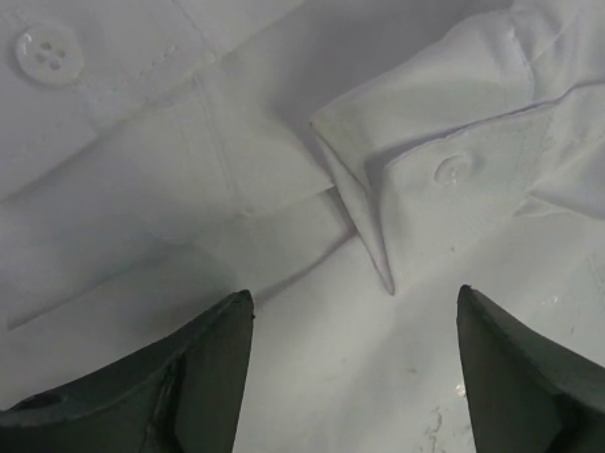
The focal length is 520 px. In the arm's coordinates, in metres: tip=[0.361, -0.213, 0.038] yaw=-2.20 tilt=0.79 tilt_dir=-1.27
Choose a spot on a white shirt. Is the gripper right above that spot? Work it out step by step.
White shirt: at (527, 89)
Where the gripper would land: (308, 274)
Gap right in the picture ≈ 0.041 m
Gap up in the picture ≈ 0.059 m
Picture right, in the arm's axes = (cos(yaw), sin(yaw)) = (cos(-2.20), sin(-2.20)) = (-0.589, -0.808)
Picture up, in the arm's axes = (-sin(yaw), cos(yaw)) = (0.808, -0.589)
Move = gap right × picture right + gap up × picture up = 0.041 × (-0.589, -0.808) + 0.059 × (0.808, -0.589) = (0.024, -0.068) m
Target = tip + move = (0.361, -0.213) + (0.024, -0.068) = (0.385, -0.281) m
Distance to move = √(0.024² + (-0.068)²) = 0.072 m
Lined up (within 0.02 m)? 0.072 ≥ 0.02, so no
